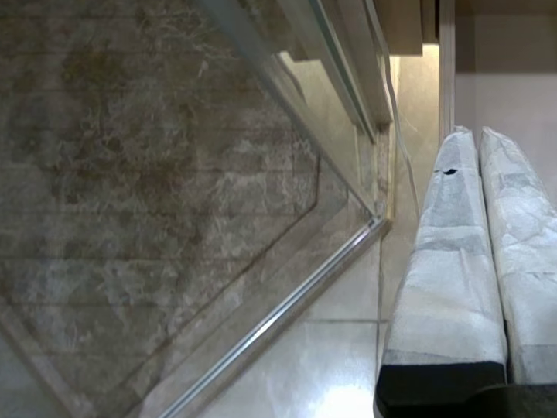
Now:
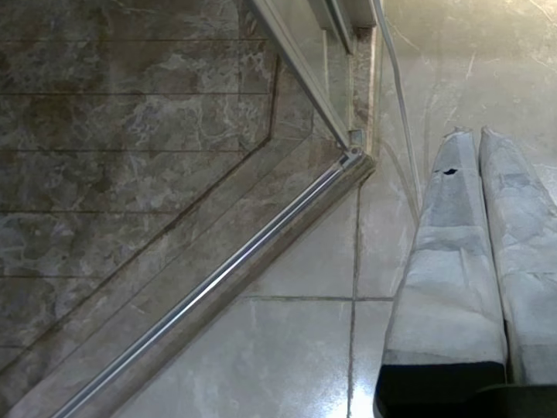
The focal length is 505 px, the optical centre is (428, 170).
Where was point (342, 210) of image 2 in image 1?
[369, 257]
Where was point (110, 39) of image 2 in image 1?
[195, 128]
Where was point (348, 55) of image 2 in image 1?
[373, 144]
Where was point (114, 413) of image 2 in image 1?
[212, 402]
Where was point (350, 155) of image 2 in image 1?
[375, 220]
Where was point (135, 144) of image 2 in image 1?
[218, 209]
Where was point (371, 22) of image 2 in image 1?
[389, 119]
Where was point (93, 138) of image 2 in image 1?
[188, 204]
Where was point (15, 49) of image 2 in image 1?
[126, 135]
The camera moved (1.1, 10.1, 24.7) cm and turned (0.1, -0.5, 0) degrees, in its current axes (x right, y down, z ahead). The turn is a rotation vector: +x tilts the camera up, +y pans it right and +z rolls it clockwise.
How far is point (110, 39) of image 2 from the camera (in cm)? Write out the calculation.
In image 1: (195, 128)
Lens distortion: small
Without the rotation = (195, 128) rotated by (-0.1, 0.5, 0) degrees = (200, 129)
Disparity in x = 200 - 110 = 90 px
Pixels from centre = 200 - 428 = -228 px
Depth = (focal length * move right - pixels from centre * move ahead) / disparity = (505 * 1.1 - (-228) * 24.7) / 90 = (555.5 - (-5631.6)) / 90 = 6187.1 / 90 = 68.7 cm
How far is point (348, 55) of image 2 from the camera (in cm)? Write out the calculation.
In image 1: (373, 144)
Lens distortion: small
Without the rotation = (373, 144) rotated by (-0.1, 0.5, 0) degrees = (377, 145)
Disparity in y = 145 - 55 = 90 px
Pixels from centre = 145 - 170 = -25 px
Depth = (focal length * move down - pixels from centre * move ahead) / disparity = (505 * 10.1 - (-25) * 24.7) / 90 = (5100.5 - (-617.5)) / 90 = 5718 / 90 = 63.5 cm
